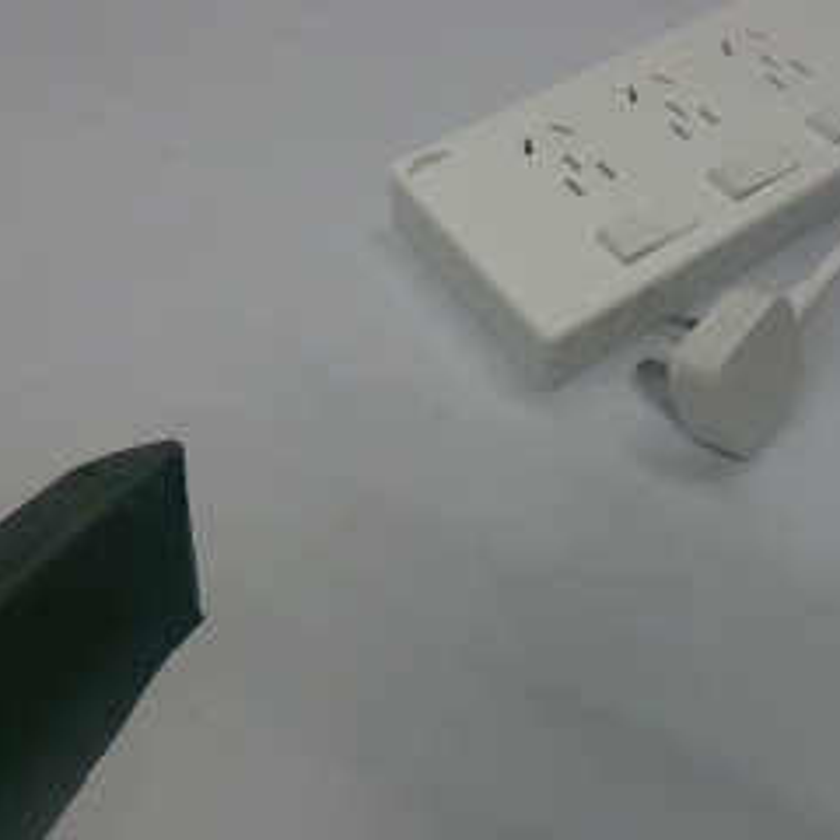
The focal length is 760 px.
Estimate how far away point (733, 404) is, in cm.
19.4
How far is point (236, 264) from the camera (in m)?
0.25
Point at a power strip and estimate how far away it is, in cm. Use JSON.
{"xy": [593, 204], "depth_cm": 23.1}
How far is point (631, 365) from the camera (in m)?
0.23
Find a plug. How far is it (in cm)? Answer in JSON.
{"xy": [733, 369], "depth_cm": 19.0}
